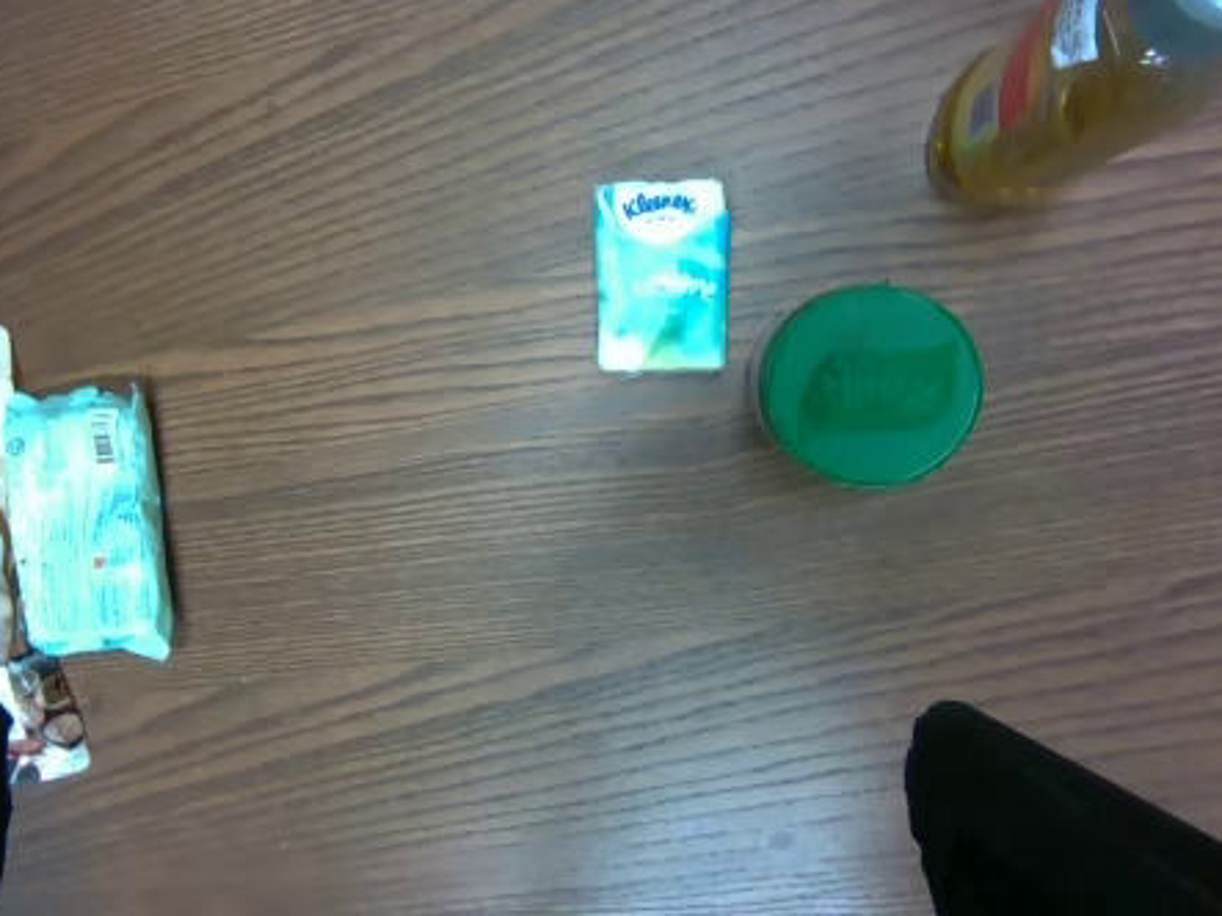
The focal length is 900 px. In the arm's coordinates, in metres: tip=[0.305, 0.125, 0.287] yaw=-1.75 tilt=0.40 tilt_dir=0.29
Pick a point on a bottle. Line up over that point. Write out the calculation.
Bottle: pixel (1135, 42)
Where the gripper would land: (617, 450)
Offset right in the picture ≈ 0.128 m
Offset up in the picture ≈ 0.117 m
Picture right, in the arm's axes = (cos(yaw), sin(yaw)) = (cos(-1.75), sin(-1.75)) = (-0.178, -0.984)
Picture up, in the arm's axes = (-sin(yaw), cos(yaw)) = (0.984, -0.178)
Move = offset right × picture right + offset up × picture up = 0.128 × (-0.178, -0.984) + 0.117 × (0.984, -0.178) = (0.092, -0.147) m
Goal = tip + move = (0.305, 0.125) + (0.092, -0.147) = (0.397, -0.022) m
Length of the move = √(0.092² + (-0.147)²) = 0.173 m
Lined up before moving (within 0.02 m)? 0.173 ≥ 0.02, so no
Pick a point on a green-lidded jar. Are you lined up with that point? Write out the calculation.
Green-lidded jar: pixel (864, 373)
Where the gripper would land: (617, 450)
Offset right in the picture ≈ 0.081 m
Offset up in the picture ≈ 0.035 m
Picture right, in the arm's axes = (cos(yaw), sin(yaw)) = (cos(-1.75), sin(-1.75)) = (-0.178, -0.984)
Picture up, in the arm's axes = (-sin(yaw), cos(yaw)) = (0.984, -0.178)
Move = offset right × picture right + offset up × picture up = 0.081 × (-0.178, -0.984) + 0.035 × (0.984, -0.178) = (0.020, -0.086) m
Goal = tip + move = (0.305, 0.125) + (0.020, -0.086) = (0.325, 0.039) m
Length of the move = √(0.020² + (-0.086)²) = 0.088 m
Lined up (within 0.02 m)? 0.088 ≥ 0.02, so no
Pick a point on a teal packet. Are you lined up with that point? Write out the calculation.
Teal packet: pixel (81, 462)
Where the gripper would land: (617, 450)
Offset right in the picture ≈ -0.247 m
Offset up in the picture ≈ -0.010 m
Picture right, in the arm's axes = (cos(yaw), sin(yaw)) = (cos(-1.75), sin(-1.75)) = (-0.178, -0.984)
Picture up, in the arm's axes = (-sin(yaw), cos(yaw)) = (0.984, -0.178)
Move = offset right × picture right + offset up × picture up = -0.247 × (-0.178, -0.984) + (-0.010) × (0.984, -0.178) = (0.034, 0.245) m
Goal = tip + move = (0.305, 0.125) + (0.034, 0.245) = (0.339, 0.370) m
Length of the move = √(0.034² + 0.245²) = 0.247 m
Lined up (within 0.02 m)? 0.247 ≥ 0.02, so no
